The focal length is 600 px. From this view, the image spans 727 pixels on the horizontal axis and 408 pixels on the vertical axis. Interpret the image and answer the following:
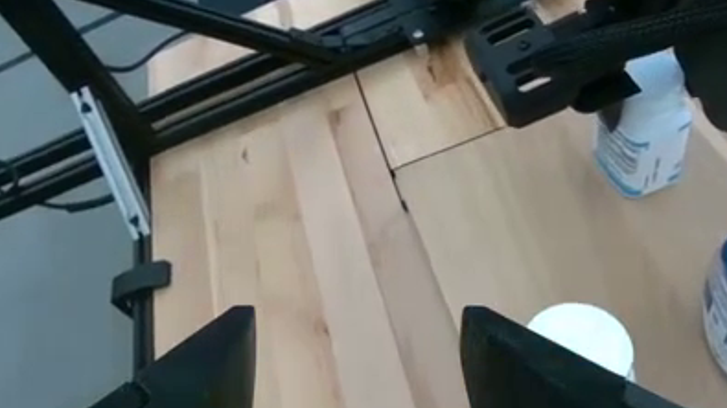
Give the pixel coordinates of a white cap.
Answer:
(580, 339)

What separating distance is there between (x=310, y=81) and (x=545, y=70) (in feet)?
1.241

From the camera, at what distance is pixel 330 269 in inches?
19.06

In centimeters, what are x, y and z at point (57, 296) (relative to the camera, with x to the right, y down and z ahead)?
(-93.5, 28.4, 174.6)

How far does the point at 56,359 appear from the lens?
5.243ft

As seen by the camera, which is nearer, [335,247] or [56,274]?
[335,247]

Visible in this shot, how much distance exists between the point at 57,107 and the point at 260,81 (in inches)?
83.73

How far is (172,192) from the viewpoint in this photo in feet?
1.948

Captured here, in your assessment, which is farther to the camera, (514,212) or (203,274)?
(203,274)

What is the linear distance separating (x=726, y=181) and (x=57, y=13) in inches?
20.55

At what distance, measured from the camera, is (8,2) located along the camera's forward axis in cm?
47.7

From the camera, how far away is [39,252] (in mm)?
1893

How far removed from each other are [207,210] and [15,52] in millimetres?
2838

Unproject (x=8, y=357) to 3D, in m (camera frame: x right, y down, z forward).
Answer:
(-1.043, 0.451, 1.652)

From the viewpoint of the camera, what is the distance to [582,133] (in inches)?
17.35

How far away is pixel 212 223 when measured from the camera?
0.551m

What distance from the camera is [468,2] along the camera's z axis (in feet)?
1.965

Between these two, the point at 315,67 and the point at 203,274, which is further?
the point at 315,67
